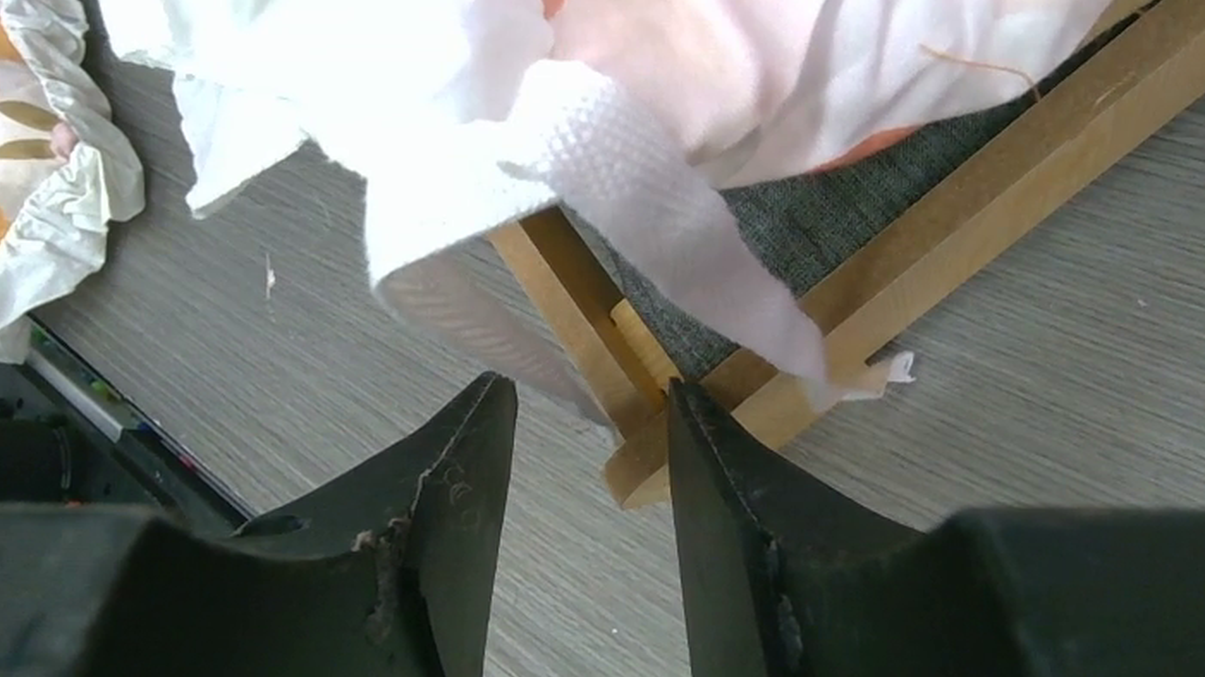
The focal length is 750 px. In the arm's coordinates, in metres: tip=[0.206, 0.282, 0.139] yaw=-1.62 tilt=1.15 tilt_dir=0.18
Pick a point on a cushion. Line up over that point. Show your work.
Cushion: pixel (7, 172)
Going straight down, the gripper lands at: (630, 404)
Error right in the image ≈ -0.377 m
Error up in the image ≈ 0.140 m
Image right, in the arm's axes = (cos(yaw), sin(yaw)) = (cos(-1.62), sin(-1.62)) = (-0.049, -0.999)
Image up, in the arm's axes = (-sin(yaw), cos(yaw)) = (0.999, -0.049)
Move = error right · image right + error up · image up = -0.377 · (-0.049, -0.999) + 0.140 · (0.999, -0.049) = (0.158, 0.370) m
Goal = tip + move = (0.206, 0.282) + (0.158, 0.370) = (0.364, 0.652) m
Distance to move = √(0.158² + 0.370²) = 0.402 m
Lined up to begin with (within 0.02 m)? 0.402 ≥ 0.02, so no
